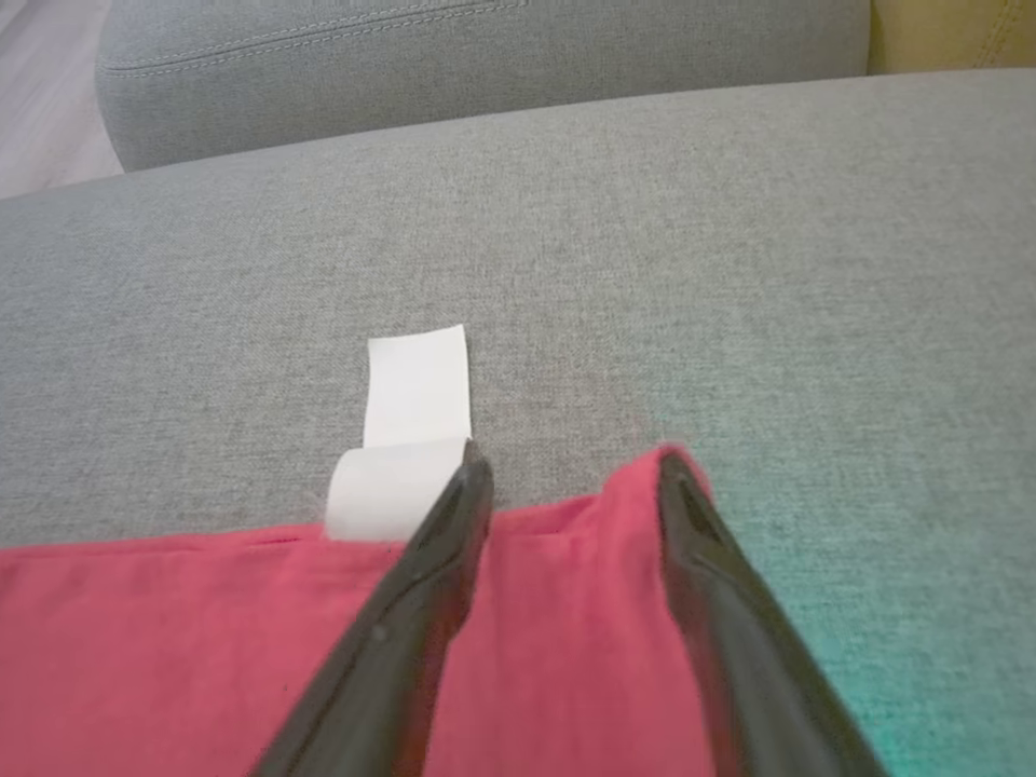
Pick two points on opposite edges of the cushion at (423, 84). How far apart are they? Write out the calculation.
Real size ~ 43.1 cm
Edges: (97, 84), (744, 84)
Size in pixels = 744 - 97 = 647 px
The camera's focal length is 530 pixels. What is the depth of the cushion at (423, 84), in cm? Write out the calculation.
Depth = focal length * real size / size in pixels = 530 * 43.1 / 647 = 35.3 cm
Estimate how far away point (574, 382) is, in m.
0.128
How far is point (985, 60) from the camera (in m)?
0.302
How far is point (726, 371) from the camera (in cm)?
12.6
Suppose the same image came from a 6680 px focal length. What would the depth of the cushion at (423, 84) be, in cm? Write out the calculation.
Depth = focal length * real size / size in pixels = 6680 * 43.1 / 647 = 445.0 cm
